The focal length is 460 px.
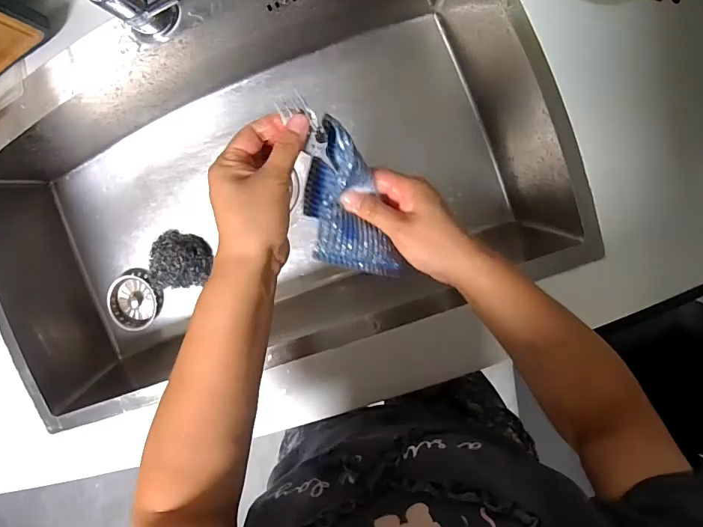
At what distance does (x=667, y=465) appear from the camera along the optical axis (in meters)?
0.251

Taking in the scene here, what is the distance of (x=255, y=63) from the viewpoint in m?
0.607

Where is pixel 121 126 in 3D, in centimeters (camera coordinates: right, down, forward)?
(-33.8, -21.7, 61.1)

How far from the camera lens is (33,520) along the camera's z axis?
1354 millimetres

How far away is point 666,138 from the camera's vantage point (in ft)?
1.411

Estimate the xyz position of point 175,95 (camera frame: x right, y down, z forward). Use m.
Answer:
(-0.245, -0.249, 0.598)

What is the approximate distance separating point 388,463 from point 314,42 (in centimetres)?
55.0

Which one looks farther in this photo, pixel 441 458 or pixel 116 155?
pixel 116 155

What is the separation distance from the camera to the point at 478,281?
1.160 feet

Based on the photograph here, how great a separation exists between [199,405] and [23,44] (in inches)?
18.44

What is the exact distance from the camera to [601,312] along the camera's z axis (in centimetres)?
46.7

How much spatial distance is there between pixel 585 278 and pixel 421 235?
229 mm

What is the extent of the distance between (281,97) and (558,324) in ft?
1.591

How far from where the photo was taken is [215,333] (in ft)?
0.956

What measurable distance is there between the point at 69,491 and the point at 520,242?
1.796 meters

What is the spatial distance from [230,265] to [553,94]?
0.377 m

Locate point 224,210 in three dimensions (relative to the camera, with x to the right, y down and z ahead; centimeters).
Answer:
(-8.7, -3.8, 31.1)

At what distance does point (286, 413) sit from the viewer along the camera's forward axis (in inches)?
19.13

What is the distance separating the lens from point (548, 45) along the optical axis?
1.399ft
